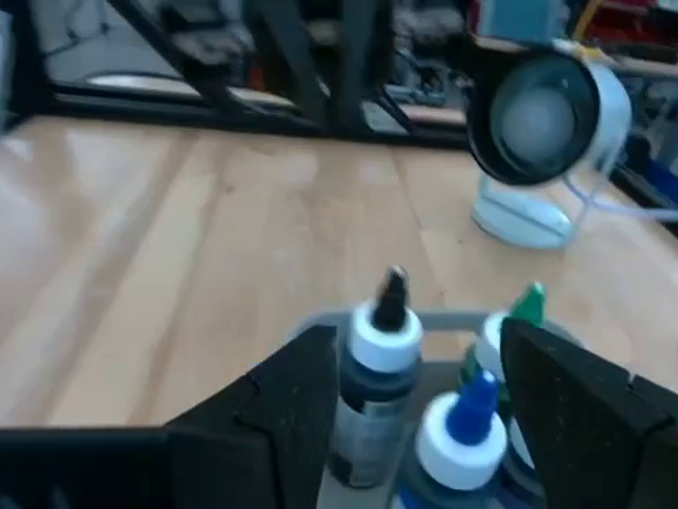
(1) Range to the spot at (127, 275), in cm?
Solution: 34.2 cm
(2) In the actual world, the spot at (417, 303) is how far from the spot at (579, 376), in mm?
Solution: 275 mm
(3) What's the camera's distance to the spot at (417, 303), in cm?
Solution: 34.5 cm
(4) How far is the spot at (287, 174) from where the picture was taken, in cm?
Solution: 50.1 cm
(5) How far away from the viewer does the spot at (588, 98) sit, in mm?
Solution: 333 mm
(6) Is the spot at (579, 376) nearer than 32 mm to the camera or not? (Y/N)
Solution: N
